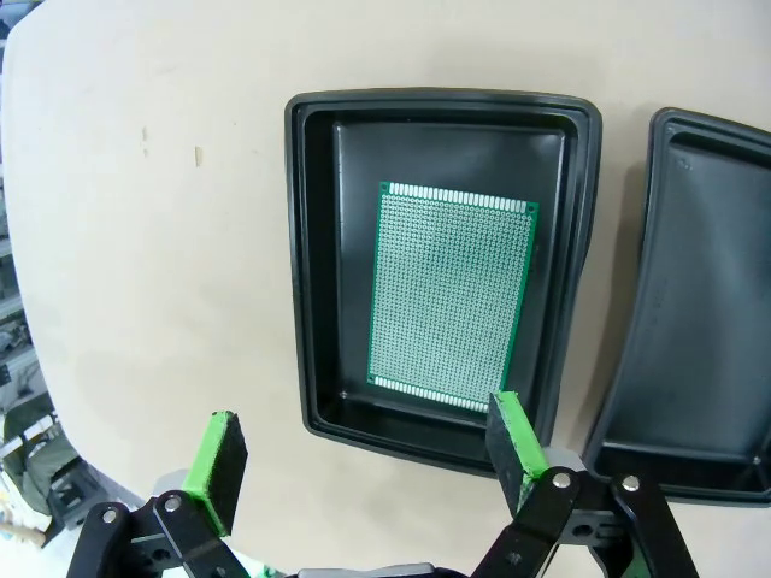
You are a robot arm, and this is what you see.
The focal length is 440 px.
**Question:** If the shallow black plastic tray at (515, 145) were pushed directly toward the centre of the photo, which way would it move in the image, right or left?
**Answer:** Left.

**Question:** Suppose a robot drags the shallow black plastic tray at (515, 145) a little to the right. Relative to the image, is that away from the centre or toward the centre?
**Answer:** Away from the centre.

